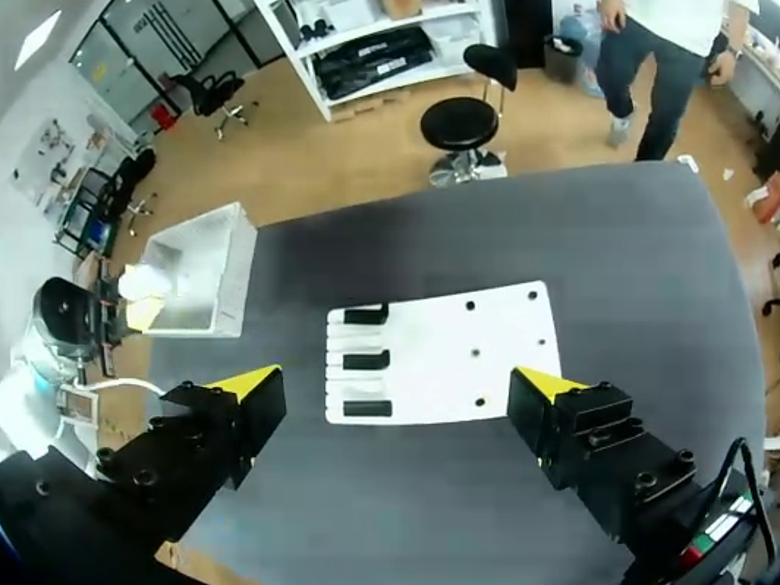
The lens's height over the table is 38.4 cm.
